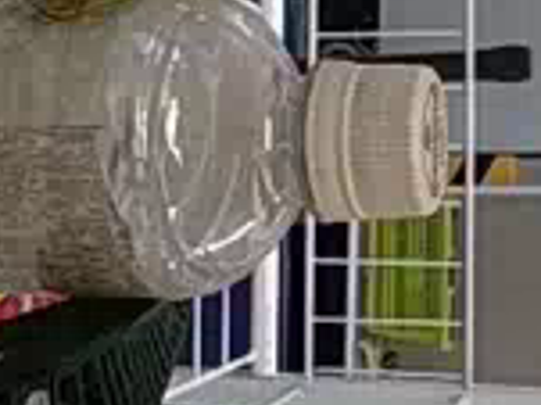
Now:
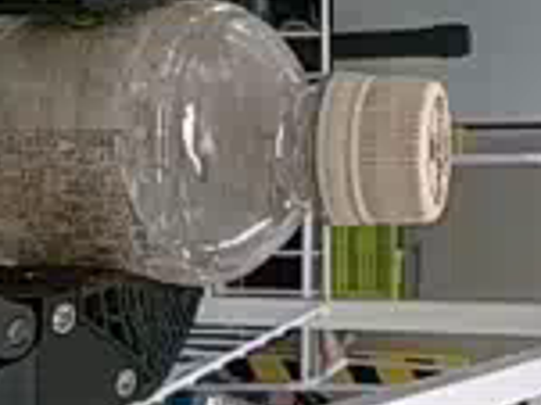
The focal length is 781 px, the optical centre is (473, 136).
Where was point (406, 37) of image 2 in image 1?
[463, 59]
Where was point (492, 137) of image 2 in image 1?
out of view
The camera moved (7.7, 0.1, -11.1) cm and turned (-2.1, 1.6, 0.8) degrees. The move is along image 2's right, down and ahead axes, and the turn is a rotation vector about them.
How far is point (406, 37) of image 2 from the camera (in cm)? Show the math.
In image 1: (463, 59)
Lens distortion: small
Without the rotation = (463, 59) rotated by (2.1, -1.6, -0.8) degrees = (440, 30)
Parallax in x = 440 - 406 = 34 px
Pixels from centre = 440 - 473 = -33 px
Depth = (focal length * move right - pixels from centre * move ahead) / parallax = (781 * 7.7 - (-33) * (-11.1)) / 34 = (6013.7 - 366.3) / 34 = 5647.4 / 34 = 166.1 cm
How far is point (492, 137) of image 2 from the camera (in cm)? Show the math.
In image 1: out of view, so can't triangulate
Depth by eye: about 212.7 cm
